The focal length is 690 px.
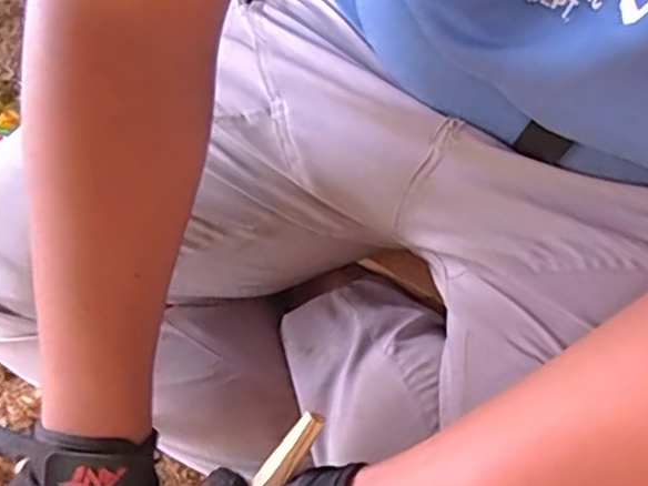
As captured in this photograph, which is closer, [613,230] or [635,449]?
[635,449]

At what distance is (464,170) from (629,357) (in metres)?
0.142

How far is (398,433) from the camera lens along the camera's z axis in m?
0.393

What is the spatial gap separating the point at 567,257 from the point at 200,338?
0.249 metres

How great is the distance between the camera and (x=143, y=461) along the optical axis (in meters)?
0.367

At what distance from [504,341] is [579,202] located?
0.082 m

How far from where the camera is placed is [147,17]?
0.323 meters

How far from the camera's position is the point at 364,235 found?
1.554ft

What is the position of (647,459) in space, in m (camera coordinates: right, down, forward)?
(0.126, 0.085, 0.277)

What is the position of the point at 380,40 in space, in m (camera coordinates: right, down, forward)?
(0.034, -0.123, 0.422)

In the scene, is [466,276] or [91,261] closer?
[91,261]

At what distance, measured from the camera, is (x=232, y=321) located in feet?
1.615

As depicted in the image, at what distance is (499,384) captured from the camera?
1.189ft

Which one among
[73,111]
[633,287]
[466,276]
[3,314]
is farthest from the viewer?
[3,314]

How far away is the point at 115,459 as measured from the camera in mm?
359

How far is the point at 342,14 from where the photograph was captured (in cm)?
47.9

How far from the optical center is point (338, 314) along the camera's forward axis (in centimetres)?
49.0

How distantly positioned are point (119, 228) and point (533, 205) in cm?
21.8

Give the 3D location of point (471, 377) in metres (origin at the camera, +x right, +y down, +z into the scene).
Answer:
(0.079, 0.072, 0.375)

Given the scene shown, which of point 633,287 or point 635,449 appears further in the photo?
point 633,287

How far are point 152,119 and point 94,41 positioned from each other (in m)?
0.046

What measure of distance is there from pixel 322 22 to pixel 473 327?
0.239 m

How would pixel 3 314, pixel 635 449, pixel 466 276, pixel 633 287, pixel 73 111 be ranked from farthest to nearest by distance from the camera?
pixel 3 314 → pixel 466 276 → pixel 633 287 → pixel 73 111 → pixel 635 449
